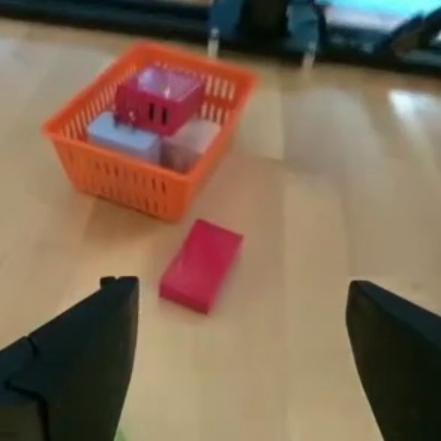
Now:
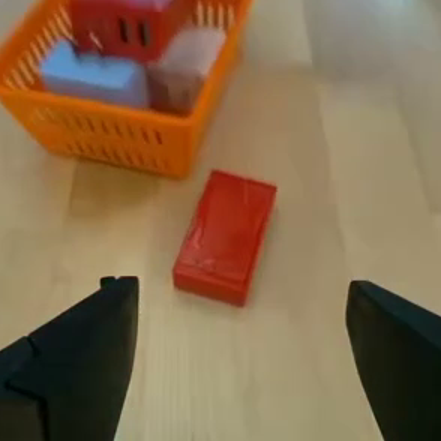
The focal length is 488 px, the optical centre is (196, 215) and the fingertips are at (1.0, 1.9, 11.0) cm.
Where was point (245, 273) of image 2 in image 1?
[212, 291]
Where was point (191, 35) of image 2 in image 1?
[196, 123]
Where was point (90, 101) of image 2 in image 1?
[120, 154]
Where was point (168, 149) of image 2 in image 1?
[169, 197]
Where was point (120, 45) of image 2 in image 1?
[147, 121]
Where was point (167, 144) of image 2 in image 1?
[168, 194]
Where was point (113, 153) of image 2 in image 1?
[126, 196]
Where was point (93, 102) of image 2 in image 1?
[122, 156]
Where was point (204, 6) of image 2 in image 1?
[208, 105]
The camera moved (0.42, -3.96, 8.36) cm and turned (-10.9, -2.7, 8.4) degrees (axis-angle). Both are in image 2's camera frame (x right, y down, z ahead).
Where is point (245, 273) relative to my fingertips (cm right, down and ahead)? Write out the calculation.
In image 1: (212, 291)
Lens distortion: small
Without the rotation = (212, 291) rotated by (10.9, 2.7, -8.4) degrees = (239, 193)
Disparity in y = 193 - 273 = -80 px
Pixels from centre = 193 - 215 = -22 px
Depth = (focal length * move down - pixels from centre * move ahead) / disparity = (488 * (-3.96) - (-22) * 8.36) / (-80) = (-1932.48 - (-183.92)) / (-80) = -1748.56 / (-80) = 21.9 cm
Right of the camera = (x - centre x) * depth / focal length = (245 - 196) * 21.9 / 488 = 2.2 cm
Down from the camera = (y - centre y) * depth / focal length = (273 - 215) * 21.9 / 488 = 2.6 cm
From the fingertips = (right, down, depth) - fingertips = (2.2, 2.6, 21.9) - (1.0, 1.9, 11.0) = (1.2, 0.7, 10.9) cm
Is that point where the fingertips would close? no
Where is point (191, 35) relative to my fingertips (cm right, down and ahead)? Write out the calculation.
In image 1: (196, 123)
Lens distortion: small, but the parallax is too slight for a reliable depth
Depth ≈ 27.2 cm
Right of the camera = (x - centre x) * depth / focal length = (191 - 196) * 27.2 / 488 = -0.3 cm
Down from the camera = (y - centre y) * depth / focal length = (35 - 215) * 27.2 / 488 = -10.0 cm
From the fingertips = (right, down, depth) - fingertips = (-0.3, -10.0, 27.2) - (1.0, 1.9, 11.0) = (-1.3, -11.9, 16.2) cm
Is that point where the fingertips would close? no
